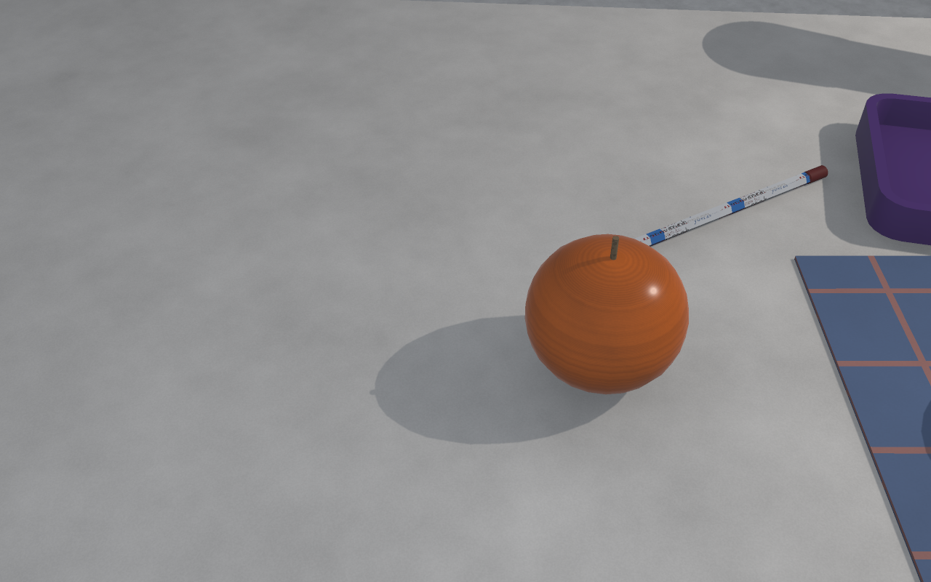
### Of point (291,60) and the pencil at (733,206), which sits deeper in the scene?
point (291,60)

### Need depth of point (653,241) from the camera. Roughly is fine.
43 centimeters

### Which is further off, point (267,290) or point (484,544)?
point (267,290)

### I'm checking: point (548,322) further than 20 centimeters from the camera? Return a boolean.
true

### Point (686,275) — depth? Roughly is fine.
42 centimeters

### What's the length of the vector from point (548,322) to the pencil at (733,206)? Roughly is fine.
16 centimeters

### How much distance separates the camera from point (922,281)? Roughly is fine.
41 centimeters

